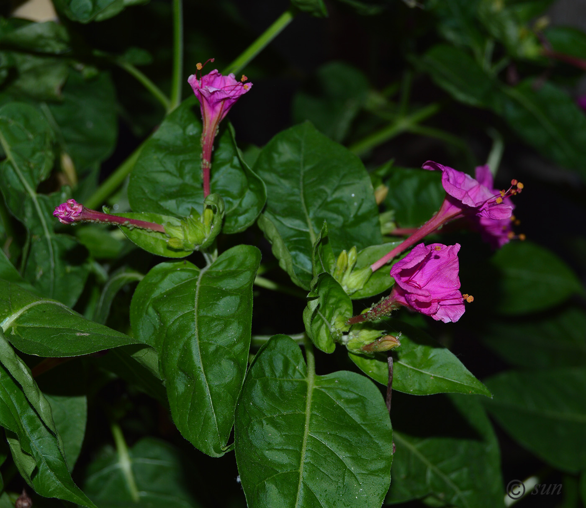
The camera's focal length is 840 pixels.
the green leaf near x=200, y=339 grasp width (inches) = 1.2
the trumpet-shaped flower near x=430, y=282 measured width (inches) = 0.9
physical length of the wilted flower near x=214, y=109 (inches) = 1.6
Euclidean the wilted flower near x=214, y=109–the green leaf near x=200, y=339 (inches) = 2.8
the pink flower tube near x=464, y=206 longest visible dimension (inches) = 2.1
